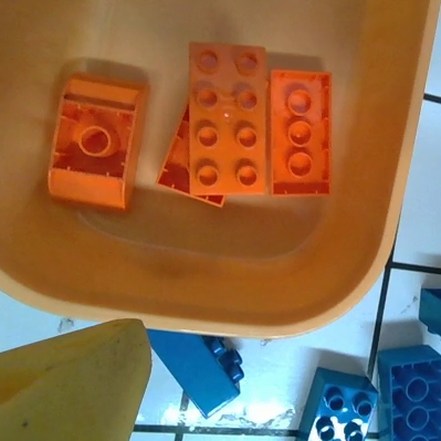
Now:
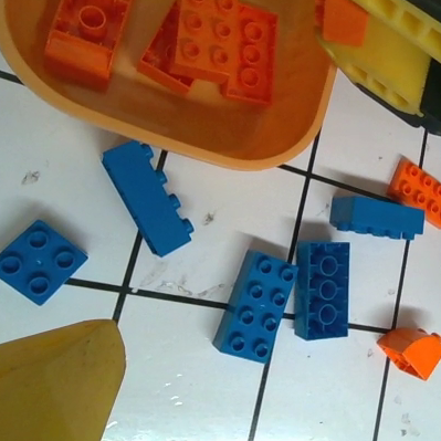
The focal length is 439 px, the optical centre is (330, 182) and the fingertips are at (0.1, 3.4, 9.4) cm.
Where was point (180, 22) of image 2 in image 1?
[191, 139]
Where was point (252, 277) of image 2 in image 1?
[321, 414]
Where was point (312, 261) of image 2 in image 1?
[396, 382]
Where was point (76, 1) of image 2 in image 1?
[74, 124]
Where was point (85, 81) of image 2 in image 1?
[103, 210]
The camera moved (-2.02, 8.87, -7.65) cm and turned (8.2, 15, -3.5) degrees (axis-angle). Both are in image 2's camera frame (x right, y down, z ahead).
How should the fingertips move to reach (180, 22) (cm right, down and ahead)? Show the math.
Same point in image 1: (191, 139)
Lens distortion: small
With the camera's turn undone = (191, 139) rotated by (-8.2, -15, 3.5) degrees = (52, 188)
Parallax in y = 188 − 22 = 166 px
Pixels from centre = 188 − 182 = 6 px
Depth = (focal length × move down − pixels from centre × move ahead) / parallax = (439 × 8.87 − 6 × (-7.65)) / 166 = (3893.93 − (-45.9)) / 166 = 3939.83 / 166 = 23.7 cm
Right of the camera = (x − centre x) × depth / focal length = (180 − 330) × 23.7 / 439 = -8.1 cm
Down from the camera = (y − centre y) × depth / focal length = (22 − 182) × 23.7 / 439 = -8.6 cm
From the fingertips = (right, down, depth) − fingertips = (-8.1, -8.6, 23.7) − (0.1, 3.4, 9.4) = (-8.2, -12.0, 14.3) cm
Between the fingers? no
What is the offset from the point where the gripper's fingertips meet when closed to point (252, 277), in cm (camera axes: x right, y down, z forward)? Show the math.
Same point in image 1: (321, 414)
Lens distortion: small
With the camera's turn undone = (321, 414) rotated by (-8.2, -15, 3.5) degrees = (177, 511)
Parallax in y = 511 − 277 = 234 px
Pixels from centre = 511 − 182 = 329 px
Depth = (focal length × move down − pixels from centre × move ahead) / parallax = (439 × 8.87 − 329 × (-7.65)) / 234 = (3893.93 − (-2516.85)) / 234 = 6410.78 / 234 = 27.4 cm
Right of the camera = (x − centre x) × depth / focal length = (252 − 330) × 27.4 / 439 = -4.9 cm
Down from the camera = (y − centre y) × depth / focal length = (277 − 182) × 27.4 / 439 = 5.9 cm
From the fingertips = (right, down, depth) − fingertips = (-4.9, 5.9, 27.4) − (0.1, 3.4, 9.4) = (-5.0, 2.5, 18.0) cm
Between the fingers? no
